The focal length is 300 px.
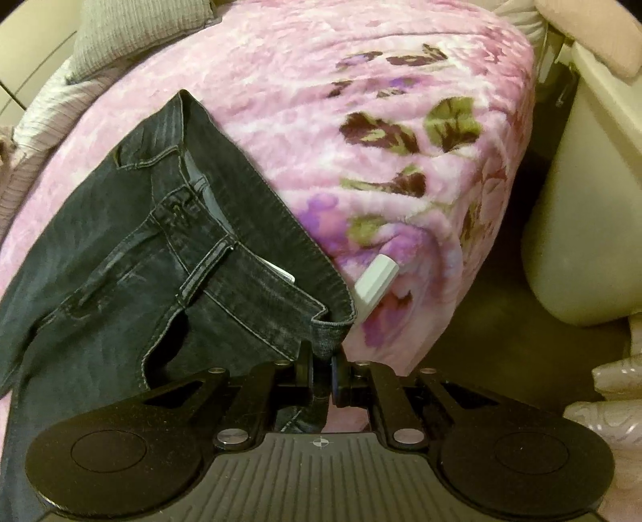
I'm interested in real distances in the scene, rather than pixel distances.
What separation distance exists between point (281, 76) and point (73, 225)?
0.329m

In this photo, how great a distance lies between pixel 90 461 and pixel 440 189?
0.805ft

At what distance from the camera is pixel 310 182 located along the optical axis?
22.3 cm

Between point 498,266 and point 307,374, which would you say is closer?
point 307,374

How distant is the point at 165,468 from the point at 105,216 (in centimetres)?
32.2

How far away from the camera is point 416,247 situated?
0.204 metres

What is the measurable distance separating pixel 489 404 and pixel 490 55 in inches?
16.51

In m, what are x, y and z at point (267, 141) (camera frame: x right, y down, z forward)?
(-0.040, -0.125, 0.259)

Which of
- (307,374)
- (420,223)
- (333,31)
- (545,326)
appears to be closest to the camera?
(307,374)

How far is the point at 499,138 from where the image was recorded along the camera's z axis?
0.223 metres

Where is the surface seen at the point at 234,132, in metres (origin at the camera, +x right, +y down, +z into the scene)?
(-0.080, -0.150, 0.283)

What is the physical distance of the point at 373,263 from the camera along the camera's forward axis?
20.1 centimetres

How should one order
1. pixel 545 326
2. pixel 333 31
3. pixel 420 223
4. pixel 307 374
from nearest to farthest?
pixel 307 374 → pixel 420 223 → pixel 333 31 → pixel 545 326

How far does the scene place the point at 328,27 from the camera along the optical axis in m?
0.359

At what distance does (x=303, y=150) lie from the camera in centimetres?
24.2

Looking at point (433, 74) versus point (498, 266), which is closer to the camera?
point (433, 74)

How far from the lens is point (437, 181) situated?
0.207 meters

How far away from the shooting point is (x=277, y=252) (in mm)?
210

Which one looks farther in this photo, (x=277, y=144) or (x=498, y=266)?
(x=498, y=266)

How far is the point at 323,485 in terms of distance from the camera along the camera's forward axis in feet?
0.138

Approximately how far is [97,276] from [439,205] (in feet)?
1.049

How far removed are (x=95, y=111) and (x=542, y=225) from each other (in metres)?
1.196

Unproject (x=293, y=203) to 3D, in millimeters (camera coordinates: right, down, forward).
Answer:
(-12, -52, 218)
